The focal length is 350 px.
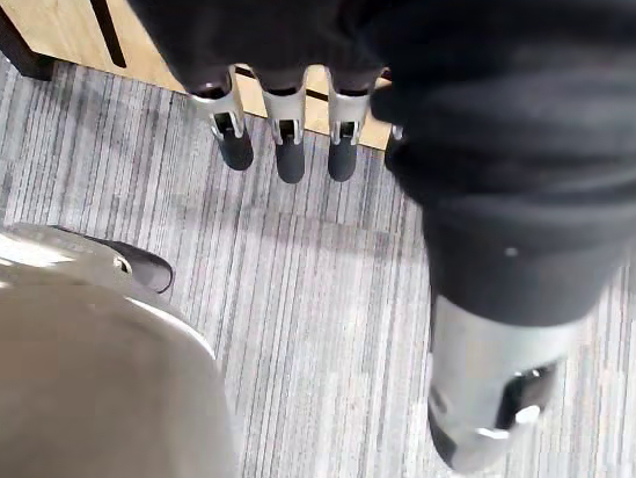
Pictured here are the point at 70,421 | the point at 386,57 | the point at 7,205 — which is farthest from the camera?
the point at 7,205

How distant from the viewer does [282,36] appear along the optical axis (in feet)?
0.240

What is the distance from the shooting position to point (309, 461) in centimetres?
70.5

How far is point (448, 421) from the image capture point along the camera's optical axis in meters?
0.086

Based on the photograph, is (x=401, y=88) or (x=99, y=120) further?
(x=99, y=120)

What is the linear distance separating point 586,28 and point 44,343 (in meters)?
0.148

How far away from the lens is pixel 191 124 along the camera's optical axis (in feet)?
2.203

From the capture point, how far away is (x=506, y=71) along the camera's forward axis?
4.6 centimetres

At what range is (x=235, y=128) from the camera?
0.154m

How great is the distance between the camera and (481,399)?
0.078 meters

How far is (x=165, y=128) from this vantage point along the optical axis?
2.158 ft

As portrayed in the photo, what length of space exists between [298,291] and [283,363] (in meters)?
0.148

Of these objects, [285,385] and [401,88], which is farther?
[285,385]

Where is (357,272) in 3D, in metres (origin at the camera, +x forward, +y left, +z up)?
(0.757, -0.086, -0.072)

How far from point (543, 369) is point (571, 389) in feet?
3.649

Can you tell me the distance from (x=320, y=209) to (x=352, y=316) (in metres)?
0.239

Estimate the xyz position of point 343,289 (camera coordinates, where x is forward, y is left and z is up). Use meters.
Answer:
(0.745, -0.055, -0.109)

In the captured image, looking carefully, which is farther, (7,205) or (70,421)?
(7,205)

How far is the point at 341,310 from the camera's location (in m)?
0.743

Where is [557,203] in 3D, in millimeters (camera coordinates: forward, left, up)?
(53, -37, 5)

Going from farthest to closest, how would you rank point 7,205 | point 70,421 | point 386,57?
point 7,205 > point 70,421 > point 386,57

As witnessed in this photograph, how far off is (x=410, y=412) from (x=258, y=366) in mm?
370

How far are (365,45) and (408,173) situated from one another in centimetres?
2.3
